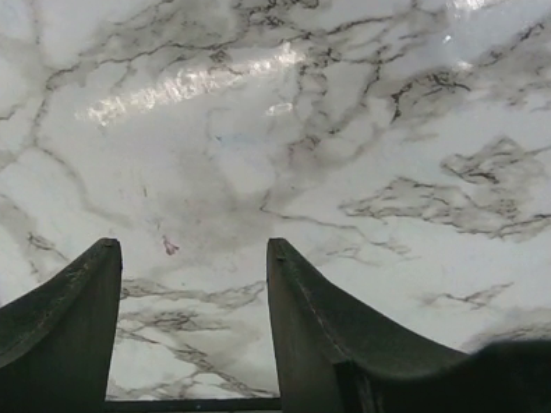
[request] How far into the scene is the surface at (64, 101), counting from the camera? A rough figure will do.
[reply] 209 mm
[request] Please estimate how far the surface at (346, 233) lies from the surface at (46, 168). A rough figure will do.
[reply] 131 mm
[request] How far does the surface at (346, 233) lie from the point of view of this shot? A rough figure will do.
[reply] 227 mm
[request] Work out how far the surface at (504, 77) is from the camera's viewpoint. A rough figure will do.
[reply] 180 mm
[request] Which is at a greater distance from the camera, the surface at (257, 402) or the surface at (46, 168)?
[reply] the surface at (257, 402)
